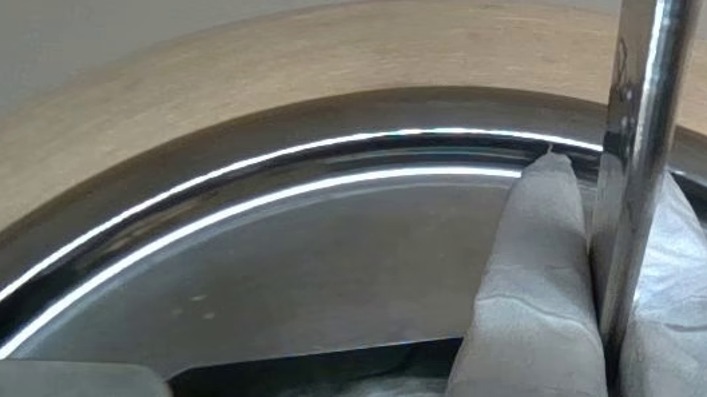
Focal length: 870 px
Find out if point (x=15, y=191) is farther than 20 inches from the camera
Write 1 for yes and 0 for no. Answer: 0
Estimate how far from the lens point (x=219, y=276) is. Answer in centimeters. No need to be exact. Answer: 20
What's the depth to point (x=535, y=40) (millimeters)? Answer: 216
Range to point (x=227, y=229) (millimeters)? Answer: 203
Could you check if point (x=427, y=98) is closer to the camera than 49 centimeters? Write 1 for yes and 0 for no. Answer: 1
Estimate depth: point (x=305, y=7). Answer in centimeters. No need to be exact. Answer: 23
